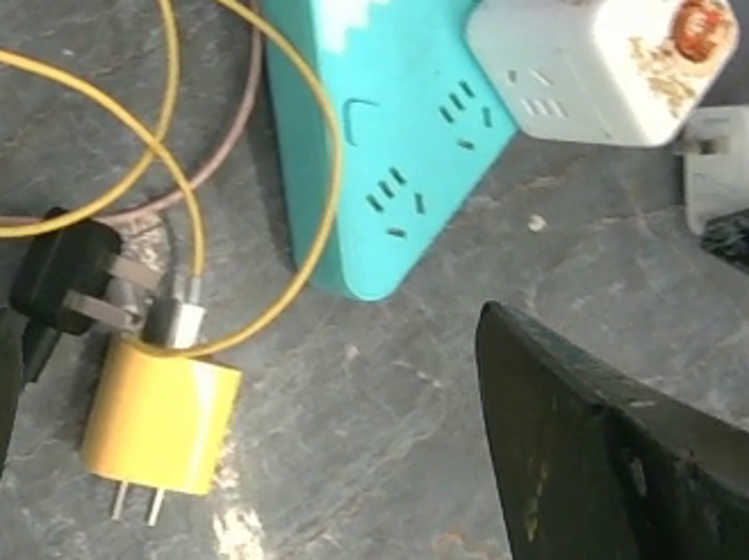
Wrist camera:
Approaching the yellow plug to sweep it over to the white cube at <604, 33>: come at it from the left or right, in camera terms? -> left
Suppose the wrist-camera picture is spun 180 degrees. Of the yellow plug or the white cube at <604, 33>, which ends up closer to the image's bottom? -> the white cube
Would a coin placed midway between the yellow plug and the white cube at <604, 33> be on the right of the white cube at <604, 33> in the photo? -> no
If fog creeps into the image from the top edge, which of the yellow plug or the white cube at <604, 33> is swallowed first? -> the white cube
